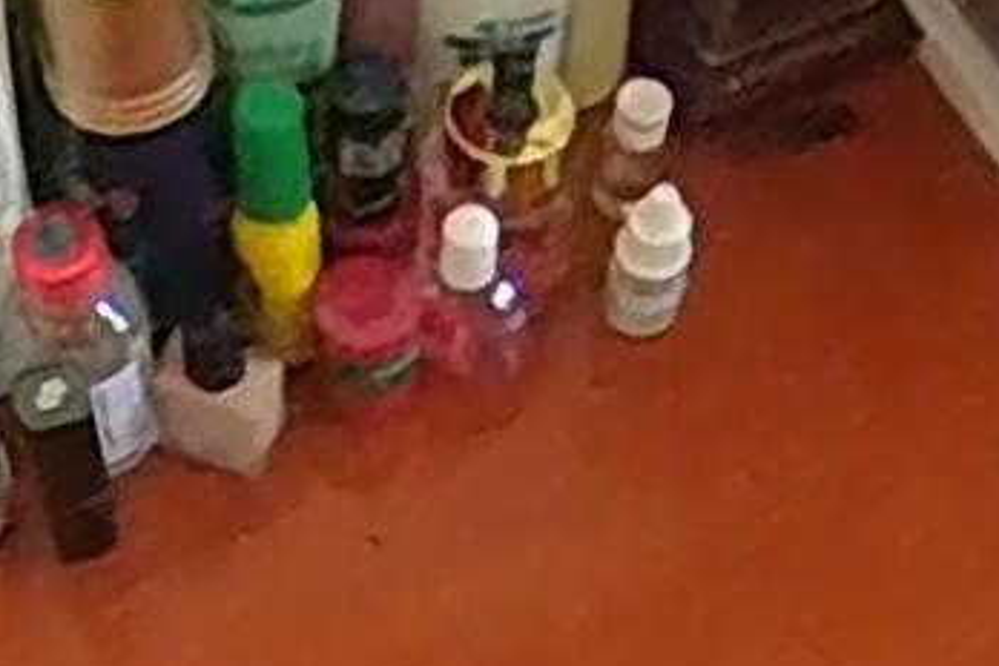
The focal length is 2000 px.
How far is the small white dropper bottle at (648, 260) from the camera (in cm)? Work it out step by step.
Opposite edges: (662, 182), (637, 340)
Physical size ≈ 4.4 cm
Size in pixels = √((662 − 637)² + (340 − 182)²) = 160 px
Depth = focal length × physical size / size in pixels = 2000 × 4.4 / 160 = 55.0 cm
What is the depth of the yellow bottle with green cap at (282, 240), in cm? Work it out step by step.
Opposite edges: (279, 80), (282, 361)
Physical size ≈ 7.4 cm
Size in pixels = √((282 − 279)² + (361 − 80)²) = 281 px
Depth = focal length × physical size / size in pixels = 2000 × 7.4 / 281 = 52.7 cm
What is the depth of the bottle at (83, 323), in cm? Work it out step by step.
Opposite edges: (87, 209), (110, 478)
Physical size ≈ 7.0 cm
Size in pixels = √((110 − 87)² + (478 − 209)²) = 270 px
Depth = focal length × physical size / size in pixels = 2000 × 7.0 / 270 = 51.9 cm
